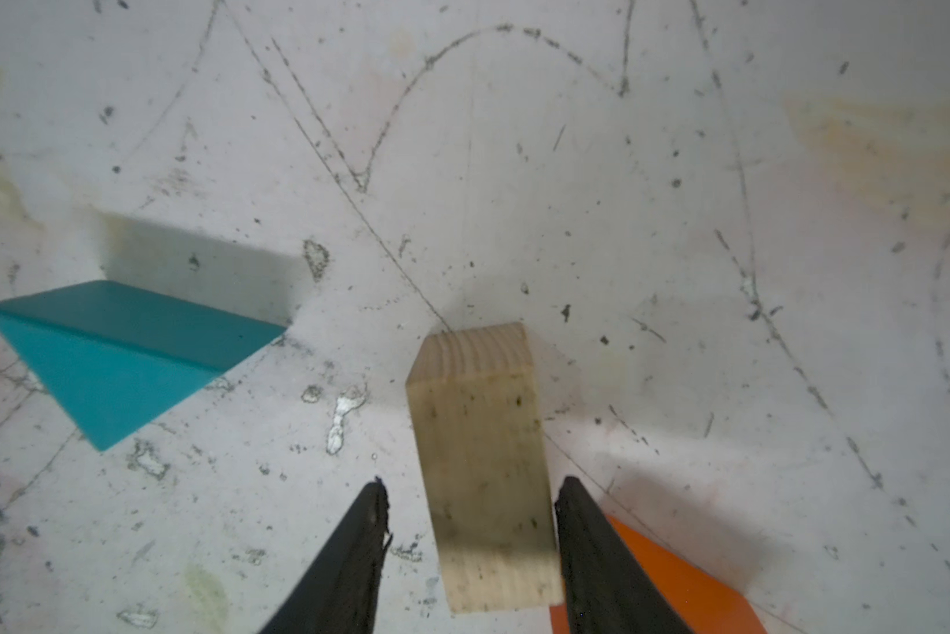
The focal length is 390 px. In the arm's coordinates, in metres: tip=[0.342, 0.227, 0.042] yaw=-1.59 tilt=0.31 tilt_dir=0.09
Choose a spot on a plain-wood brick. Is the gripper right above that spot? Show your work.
Plain-wood brick: pixel (476, 399)
Spot straight below the gripper: (469, 505)
Error right in the picture ≈ 0.001 m
Error up in the picture ≈ 0.030 m
Picture right, in the arm's axes = (cos(yaw), sin(yaw)) = (cos(-1.59), sin(-1.59)) = (-0.019, -1.000)
Picture up, in the arm's axes = (-sin(yaw), cos(yaw)) = (1.000, -0.019)
Move = error right × picture right + error up × picture up = 0.001 × (-0.019, -1.000) + 0.030 × (1.000, -0.019) = (0.030, -0.002) m
Target = tip + move = (0.342, 0.227) + (0.030, -0.002) = (0.372, 0.225) m
Length of the move = √(0.030² + (-0.002)²) = 0.030 m
Lined up (within 0.02 m)? 0.030 ≥ 0.02, so no
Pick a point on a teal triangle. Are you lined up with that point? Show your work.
Teal triangle: pixel (121, 361)
Spot straight below the gripper: (469, 505)
Error right in the picture ≈ -0.079 m
Error up in the picture ≈ 0.033 m
Picture right, in the arm's axes = (cos(yaw), sin(yaw)) = (cos(-1.59), sin(-1.59)) = (-0.019, -1.000)
Picture up, in the arm's axes = (-sin(yaw), cos(yaw)) = (1.000, -0.019)
Move = error right × picture right + error up × picture up = -0.079 × (-0.019, -1.000) + 0.033 × (1.000, -0.019) = (0.035, 0.078) m
Target = tip + move = (0.342, 0.227) + (0.035, 0.078) = (0.377, 0.305) m
Length of the move = √(0.035² + 0.078²) = 0.085 m
Lined up (within 0.02 m)? 0.085 ≥ 0.02, so no
